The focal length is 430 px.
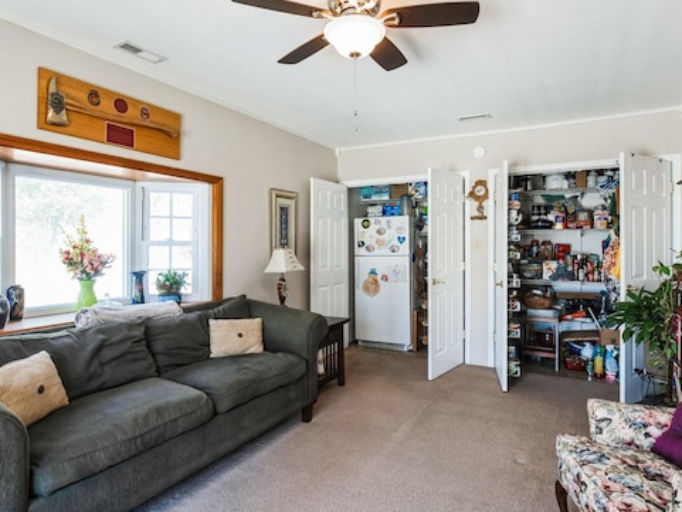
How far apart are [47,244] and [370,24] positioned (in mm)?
2612

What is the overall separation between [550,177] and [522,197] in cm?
38

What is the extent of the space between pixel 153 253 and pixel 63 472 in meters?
2.14

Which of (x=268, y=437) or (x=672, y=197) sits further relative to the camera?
(x=672, y=197)

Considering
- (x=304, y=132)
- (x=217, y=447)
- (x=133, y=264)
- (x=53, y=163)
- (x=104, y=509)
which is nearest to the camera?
(x=104, y=509)

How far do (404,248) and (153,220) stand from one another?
8.98ft

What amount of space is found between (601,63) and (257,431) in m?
3.24

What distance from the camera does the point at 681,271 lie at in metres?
2.67

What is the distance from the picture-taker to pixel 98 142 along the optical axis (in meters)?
2.81

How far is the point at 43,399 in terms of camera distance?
2.00 m

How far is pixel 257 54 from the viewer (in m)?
2.73

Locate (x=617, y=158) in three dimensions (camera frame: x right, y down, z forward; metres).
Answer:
(2.51, -0.89, 3.83)

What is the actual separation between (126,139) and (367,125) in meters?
2.25

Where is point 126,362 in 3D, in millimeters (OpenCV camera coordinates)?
(-1255, 623, 2548)

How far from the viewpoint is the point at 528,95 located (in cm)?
338

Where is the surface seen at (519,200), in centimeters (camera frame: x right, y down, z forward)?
(196, -61, 465)

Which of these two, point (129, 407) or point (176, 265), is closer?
point (129, 407)

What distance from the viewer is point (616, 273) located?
408 centimetres

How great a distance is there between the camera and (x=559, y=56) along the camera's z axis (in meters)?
2.68

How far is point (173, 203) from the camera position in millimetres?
3623

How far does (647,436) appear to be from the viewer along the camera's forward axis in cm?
178

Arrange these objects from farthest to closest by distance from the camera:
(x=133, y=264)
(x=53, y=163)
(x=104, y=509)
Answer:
(x=133, y=264) > (x=53, y=163) > (x=104, y=509)

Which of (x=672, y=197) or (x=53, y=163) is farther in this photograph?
(x=672, y=197)
